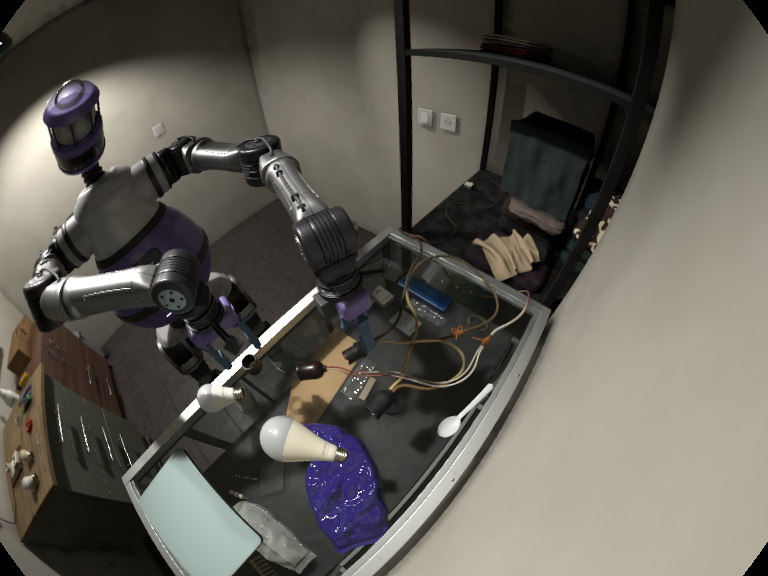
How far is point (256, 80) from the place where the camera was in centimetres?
171.9

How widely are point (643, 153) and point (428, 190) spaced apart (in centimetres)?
130.6

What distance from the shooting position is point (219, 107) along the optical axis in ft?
5.36

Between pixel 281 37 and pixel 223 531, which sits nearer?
pixel 223 531

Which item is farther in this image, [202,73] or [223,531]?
[202,73]

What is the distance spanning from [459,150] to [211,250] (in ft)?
7.25

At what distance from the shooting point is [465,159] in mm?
1220

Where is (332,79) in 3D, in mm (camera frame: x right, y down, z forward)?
(-313, -1267, 1334)

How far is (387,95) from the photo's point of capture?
1220 millimetres

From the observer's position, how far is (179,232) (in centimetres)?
63.0

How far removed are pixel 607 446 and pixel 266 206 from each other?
2.92 m

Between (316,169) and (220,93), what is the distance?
1093 mm

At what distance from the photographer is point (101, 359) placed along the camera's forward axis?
1.30 meters

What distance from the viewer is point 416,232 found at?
0.89 metres

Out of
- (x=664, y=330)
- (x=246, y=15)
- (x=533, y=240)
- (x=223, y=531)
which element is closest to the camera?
(x=664, y=330)

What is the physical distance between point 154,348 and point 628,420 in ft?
7.90

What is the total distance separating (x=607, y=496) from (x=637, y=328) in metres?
0.14

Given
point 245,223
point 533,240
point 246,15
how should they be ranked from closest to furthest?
point 533,240, point 246,15, point 245,223

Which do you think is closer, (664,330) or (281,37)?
(664,330)

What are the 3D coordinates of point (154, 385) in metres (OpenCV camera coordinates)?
(-1.590, 0.676, 1.374)

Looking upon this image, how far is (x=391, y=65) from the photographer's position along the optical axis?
3.509ft

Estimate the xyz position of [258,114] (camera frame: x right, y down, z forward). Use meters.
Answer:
(-1.112, -1.537, 1.949)

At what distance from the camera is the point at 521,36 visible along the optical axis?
638 millimetres
